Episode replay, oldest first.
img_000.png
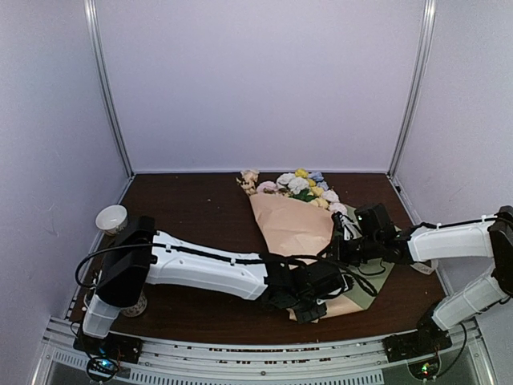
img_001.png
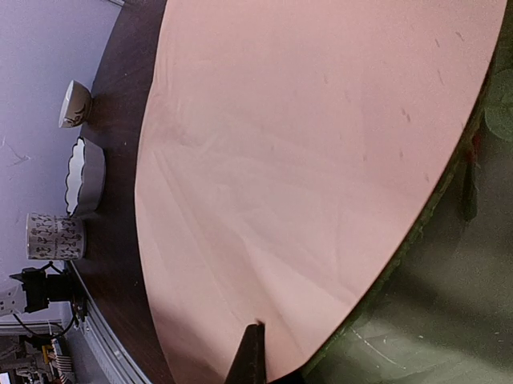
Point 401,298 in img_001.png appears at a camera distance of 4.5 inches.
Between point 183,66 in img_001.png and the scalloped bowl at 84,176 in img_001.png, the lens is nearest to point 183,66 in img_001.png.
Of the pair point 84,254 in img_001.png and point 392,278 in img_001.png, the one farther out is point 84,254 in img_001.png.
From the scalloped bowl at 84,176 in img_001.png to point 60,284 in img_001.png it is 11.5 inches.
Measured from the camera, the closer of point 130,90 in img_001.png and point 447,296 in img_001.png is point 447,296 in img_001.png.
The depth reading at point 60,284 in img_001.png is 17.7 inches.
